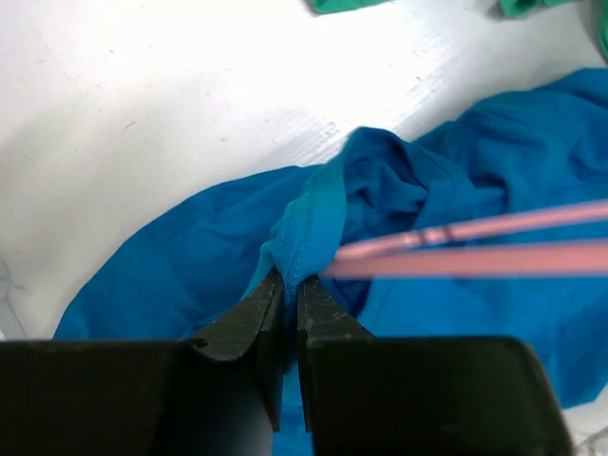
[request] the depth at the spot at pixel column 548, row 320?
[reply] 27.5cm
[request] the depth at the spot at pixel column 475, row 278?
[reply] 26.7cm
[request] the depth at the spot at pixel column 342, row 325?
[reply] 8.5cm
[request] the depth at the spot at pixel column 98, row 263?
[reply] 31.9cm
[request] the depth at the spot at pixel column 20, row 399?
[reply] 3.1cm
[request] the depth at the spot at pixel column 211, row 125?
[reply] 30.7cm
